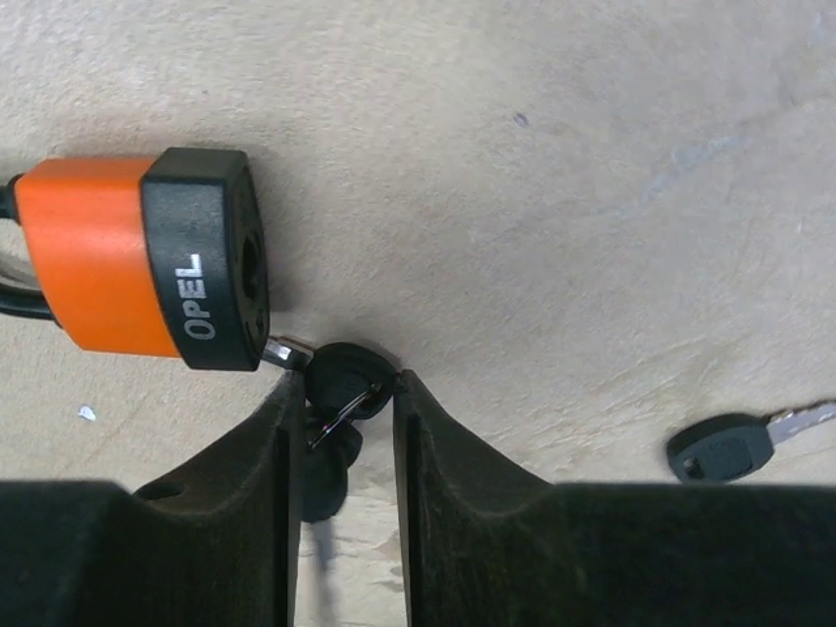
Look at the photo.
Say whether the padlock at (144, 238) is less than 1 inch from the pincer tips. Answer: No
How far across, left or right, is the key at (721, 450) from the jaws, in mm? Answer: Right 107 millimeters
